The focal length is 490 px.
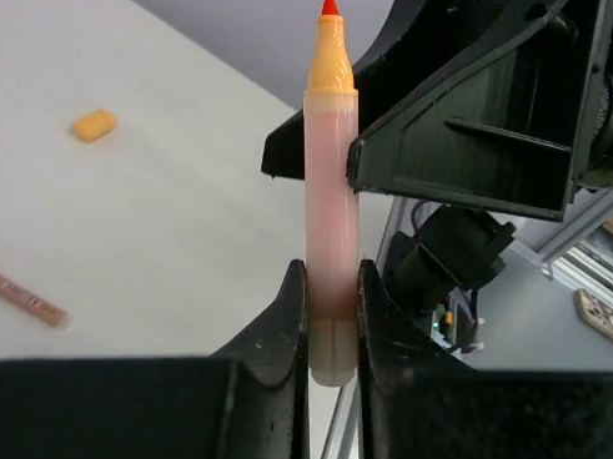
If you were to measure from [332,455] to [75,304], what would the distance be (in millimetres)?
233

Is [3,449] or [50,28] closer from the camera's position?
[3,449]

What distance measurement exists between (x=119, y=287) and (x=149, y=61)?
35.9 cm

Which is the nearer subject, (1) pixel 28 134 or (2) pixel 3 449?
(2) pixel 3 449

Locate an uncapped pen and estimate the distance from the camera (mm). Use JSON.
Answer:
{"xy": [331, 196], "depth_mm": 126}

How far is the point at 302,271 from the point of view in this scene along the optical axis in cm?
13.5

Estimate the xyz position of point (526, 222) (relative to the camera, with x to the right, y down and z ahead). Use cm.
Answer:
(37.4, -1.1, 80.7)

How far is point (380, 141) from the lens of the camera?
12.2cm

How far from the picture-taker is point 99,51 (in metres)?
0.605

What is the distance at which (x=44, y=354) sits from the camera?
349 mm

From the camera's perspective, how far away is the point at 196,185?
1.752ft

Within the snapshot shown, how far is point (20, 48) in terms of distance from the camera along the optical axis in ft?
1.777

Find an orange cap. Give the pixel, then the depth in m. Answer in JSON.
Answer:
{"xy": [94, 125], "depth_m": 0.498}

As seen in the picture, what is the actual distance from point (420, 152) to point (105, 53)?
58.8 cm

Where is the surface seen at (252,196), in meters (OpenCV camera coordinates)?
(-0.061, -0.038, 0.567)

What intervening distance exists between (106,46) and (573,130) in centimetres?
61.1

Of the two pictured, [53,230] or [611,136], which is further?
[53,230]

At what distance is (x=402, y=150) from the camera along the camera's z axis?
12.7cm

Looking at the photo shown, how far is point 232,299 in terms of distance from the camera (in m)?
0.457
